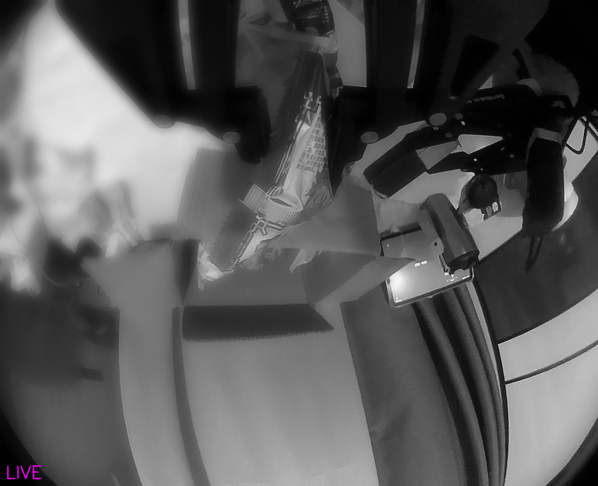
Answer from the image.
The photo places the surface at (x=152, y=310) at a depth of 325 millimetres.
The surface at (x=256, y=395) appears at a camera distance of 342 millimetres.
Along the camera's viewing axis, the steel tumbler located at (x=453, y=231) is 376 millimetres out.
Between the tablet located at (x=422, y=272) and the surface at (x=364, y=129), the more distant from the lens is the tablet located at (x=422, y=272).
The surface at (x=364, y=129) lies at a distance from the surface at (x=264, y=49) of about 175 millimetres.
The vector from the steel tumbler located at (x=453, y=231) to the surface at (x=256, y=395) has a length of 480 millimetres.
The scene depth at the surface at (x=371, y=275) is 396 millimetres.
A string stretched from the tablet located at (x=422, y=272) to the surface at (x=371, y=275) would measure 202 millimetres.
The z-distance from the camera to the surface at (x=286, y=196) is 94 millimetres.
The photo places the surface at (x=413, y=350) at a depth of 460 millimetres.
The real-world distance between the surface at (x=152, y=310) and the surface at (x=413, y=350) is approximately 560 millimetres.
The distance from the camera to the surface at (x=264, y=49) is 159 millimetres.
